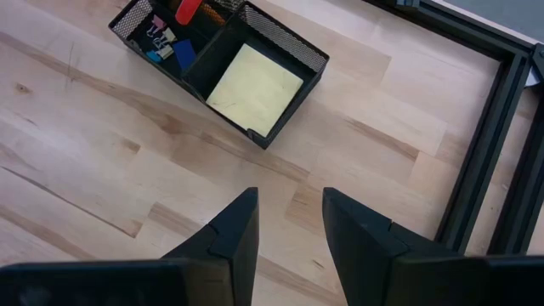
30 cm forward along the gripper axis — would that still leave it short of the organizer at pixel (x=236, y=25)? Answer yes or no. no
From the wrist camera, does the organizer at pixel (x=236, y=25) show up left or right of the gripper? Looks like left.
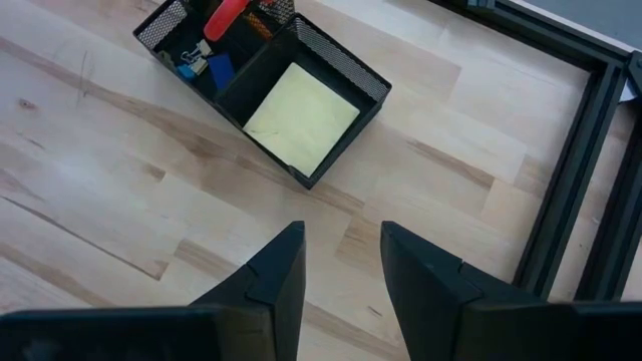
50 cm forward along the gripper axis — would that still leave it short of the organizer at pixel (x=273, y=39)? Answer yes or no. no
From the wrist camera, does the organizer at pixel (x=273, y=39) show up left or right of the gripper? Looks like left.
